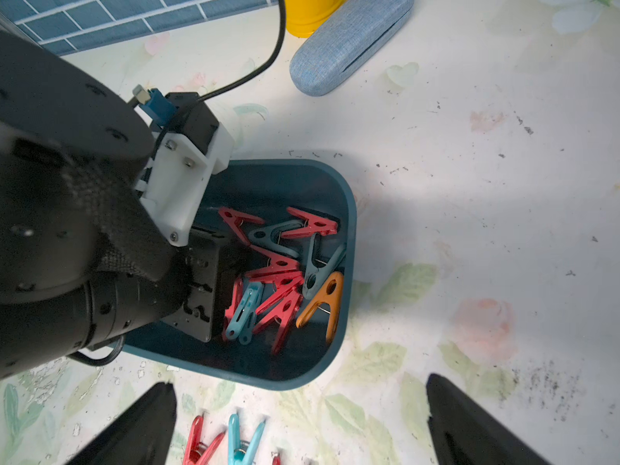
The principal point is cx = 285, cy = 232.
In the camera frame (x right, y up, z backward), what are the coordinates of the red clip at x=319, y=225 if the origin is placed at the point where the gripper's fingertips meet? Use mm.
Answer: 26, 65, -167
